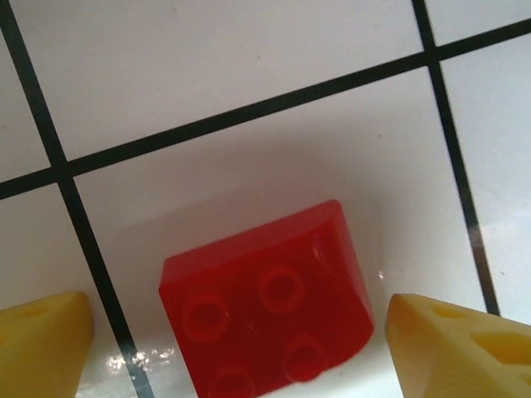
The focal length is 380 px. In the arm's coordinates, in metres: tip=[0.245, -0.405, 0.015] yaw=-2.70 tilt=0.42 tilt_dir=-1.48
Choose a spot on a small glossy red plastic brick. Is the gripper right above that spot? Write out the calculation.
Small glossy red plastic brick: at (268, 309)
Spot straight below the gripper: (238, 311)
Gap right in the image ≈ 0.004 m
Gap up in the image ≈ 0.007 m
Image right, in the arm's axes = (cos(yaw), sin(yaw)) = (cos(-2.70), sin(-2.70)) = (-0.904, -0.427)
Image up, in the arm's axes = (-sin(yaw), cos(yaw)) = (0.427, -0.904)
Move = gap right · image right + gap up · image up = 0.004 · (-0.904, -0.427) + 0.007 · (0.427, -0.904) = (-0.001, -0.008) m
Target = tip + move = (0.245, -0.405) + (-0.001, -0.008) = (0.244, -0.413) m
Length of the move = √((-0.001)² + (-0.008)²) = 0.008 m
Lined up (within 0.02 m)? 0.008 < 0.02, so yes
